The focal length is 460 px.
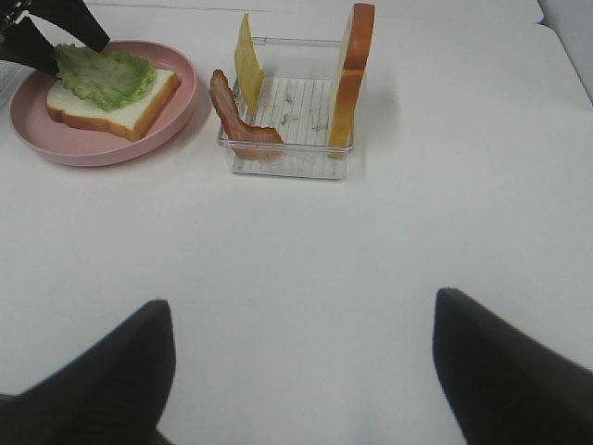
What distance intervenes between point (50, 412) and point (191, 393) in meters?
0.29

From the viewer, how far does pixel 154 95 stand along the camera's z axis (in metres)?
0.53

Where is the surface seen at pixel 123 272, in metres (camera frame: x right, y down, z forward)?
(-0.152, 0.058, 0.409)

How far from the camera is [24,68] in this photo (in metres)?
0.61

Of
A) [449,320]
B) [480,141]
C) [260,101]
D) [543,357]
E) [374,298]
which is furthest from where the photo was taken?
[260,101]

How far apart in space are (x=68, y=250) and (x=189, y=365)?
0.17m

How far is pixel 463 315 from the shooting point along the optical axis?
102mm

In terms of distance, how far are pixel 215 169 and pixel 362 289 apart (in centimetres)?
20.3

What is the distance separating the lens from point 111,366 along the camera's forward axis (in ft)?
0.28

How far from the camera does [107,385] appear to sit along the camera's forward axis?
0.08 metres

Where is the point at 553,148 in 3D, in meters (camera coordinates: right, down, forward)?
(0.275, -0.061, 0.500)

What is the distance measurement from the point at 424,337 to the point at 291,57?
14.48 inches

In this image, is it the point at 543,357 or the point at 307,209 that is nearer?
the point at 543,357

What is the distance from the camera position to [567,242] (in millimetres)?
423

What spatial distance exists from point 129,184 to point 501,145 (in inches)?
15.60

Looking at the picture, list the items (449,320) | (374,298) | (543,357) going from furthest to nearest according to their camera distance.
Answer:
(374,298) > (449,320) > (543,357)

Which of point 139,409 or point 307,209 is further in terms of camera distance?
point 307,209

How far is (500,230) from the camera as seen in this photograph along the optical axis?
0.43 meters

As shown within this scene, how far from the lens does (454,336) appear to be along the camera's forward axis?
0.11 m

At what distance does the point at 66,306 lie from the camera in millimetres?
389

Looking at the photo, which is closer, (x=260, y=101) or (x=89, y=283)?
(x=89, y=283)

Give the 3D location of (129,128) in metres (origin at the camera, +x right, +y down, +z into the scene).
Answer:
(-0.178, -0.082, 0.496)

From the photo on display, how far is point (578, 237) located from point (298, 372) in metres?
0.28
